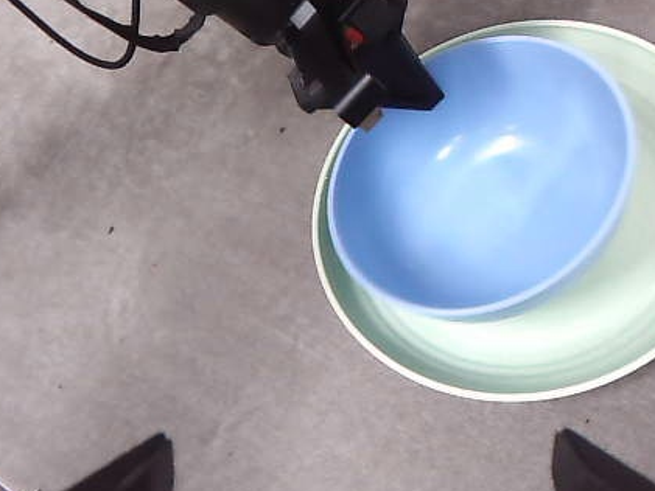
- what depth is the point at (125, 403) at
Give it in meters. Use a full sentence.
- The estimated depth of the point at (125, 403) from the camera is 0.385 m.
- From the viewpoint of this shot, is the point at (374, 457) under 0.14 m away? Reply YES or NO.
- NO.
- Distance to the point at (259, 123) exceeds distance to the point at (509, 260) by how much, in meters? Use a full sentence.
- The range offset of the point at (259, 123) beyond the point at (509, 260) is 0.096 m.
- Checking: how far is the point at (621, 423) from my camera right now, in meters? Use a full sentence.
- Along the camera's viewing axis, the point at (621, 423) is 0.298 m out.
